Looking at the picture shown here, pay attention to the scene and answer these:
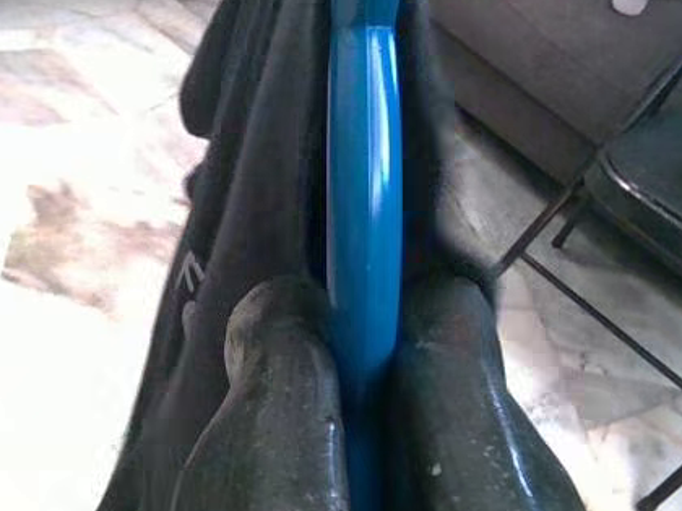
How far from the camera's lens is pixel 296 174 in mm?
108

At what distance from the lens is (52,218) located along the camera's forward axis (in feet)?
3.353

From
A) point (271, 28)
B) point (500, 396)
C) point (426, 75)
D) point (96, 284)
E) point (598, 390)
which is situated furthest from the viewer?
point (598, 390)

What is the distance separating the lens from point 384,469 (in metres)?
0.073

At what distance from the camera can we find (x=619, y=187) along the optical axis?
0.875 meters

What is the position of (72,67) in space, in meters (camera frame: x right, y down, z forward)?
(-0.544, -0.381, 1.300)

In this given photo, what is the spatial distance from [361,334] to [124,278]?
97.0 centimetres

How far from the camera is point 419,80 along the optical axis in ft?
0.372

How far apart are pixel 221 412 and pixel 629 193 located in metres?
0.886

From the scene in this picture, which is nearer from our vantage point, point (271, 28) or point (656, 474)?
point (271, 28)

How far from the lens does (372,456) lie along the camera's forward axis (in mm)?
75

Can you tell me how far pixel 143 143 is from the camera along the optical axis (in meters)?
1.213

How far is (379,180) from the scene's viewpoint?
0.082m

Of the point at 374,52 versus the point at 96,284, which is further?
the point at 96,284

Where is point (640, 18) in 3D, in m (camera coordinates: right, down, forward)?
(0.551, -0.435, 1.253)

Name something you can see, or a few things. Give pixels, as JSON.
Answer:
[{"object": "blue hanger bar", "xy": [362, 193]}]

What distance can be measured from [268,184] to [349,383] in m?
0.046

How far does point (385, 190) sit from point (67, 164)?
1149mm
